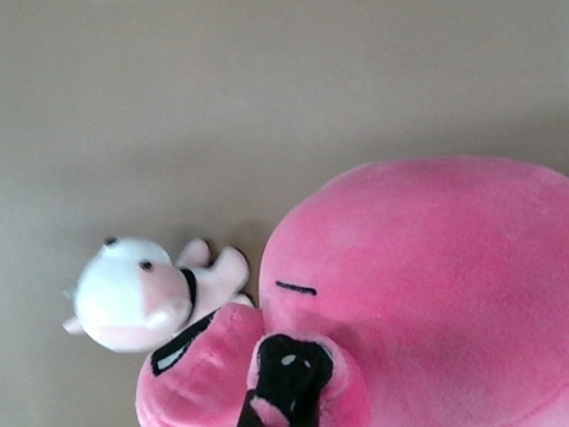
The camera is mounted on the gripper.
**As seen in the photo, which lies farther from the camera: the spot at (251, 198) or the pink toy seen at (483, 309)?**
the spot at (251, 198)

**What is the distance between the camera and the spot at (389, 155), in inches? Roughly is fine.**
17in

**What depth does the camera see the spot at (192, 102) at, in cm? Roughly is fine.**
57cm

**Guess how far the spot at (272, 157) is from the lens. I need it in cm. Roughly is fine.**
52cm

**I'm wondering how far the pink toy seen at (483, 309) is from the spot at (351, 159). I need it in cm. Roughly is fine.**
30cm

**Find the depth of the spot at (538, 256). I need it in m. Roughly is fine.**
0.18m

